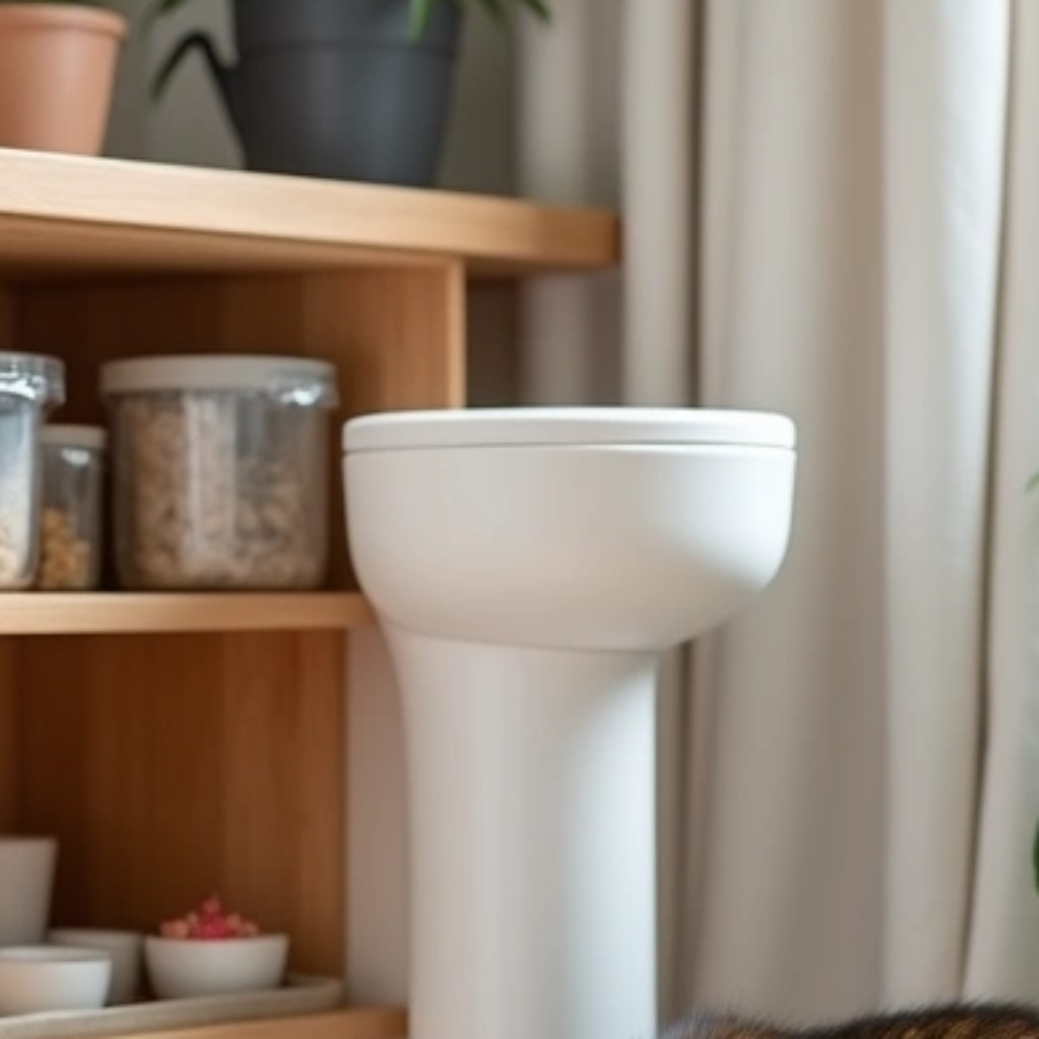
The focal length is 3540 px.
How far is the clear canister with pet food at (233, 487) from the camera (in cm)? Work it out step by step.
Endpoints: (109, 473), (330, 473)
Actual size ~ 18.4 cm
Apparent size = 330 - 109 = 221 px
Distance from the camera = focal length * actual size / apparent size = 3540 * 18.4 / 221 = 294.7 cm
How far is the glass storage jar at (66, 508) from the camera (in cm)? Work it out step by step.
Endpoints: (74, 424), (68, 592)
Actual size ~ 13.8 cm
Apparent size = sqrt((74 - 68)**2 + (592 - 424)**2) = 168 px
Distance from the camera = focal length * actual size / apparent size = 3540 * 13.8 / 168 = 290.8 cm
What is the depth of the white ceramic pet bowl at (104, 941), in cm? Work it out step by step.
Endpoints: (49, 944), (143, 944)
Actual size ~ 8.1 cm
Apparent size = 143 - 49 = 94 px
Distance from the camera = focal length * actual size / apparent size = 3540 * 8.1 / 94 = 305.0 cm
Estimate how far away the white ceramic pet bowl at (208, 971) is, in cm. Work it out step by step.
Endpoints: (146, 968), (287, 966)
Actual size ~ 11.8 cm
Apparent size = sqrt((287 - 146)**2 + (968 - 966)**2) = 141 px
Distance from the camera = focal length * actual size / apparent size = 3540 * 11.8 / 141 = 296.3 cm
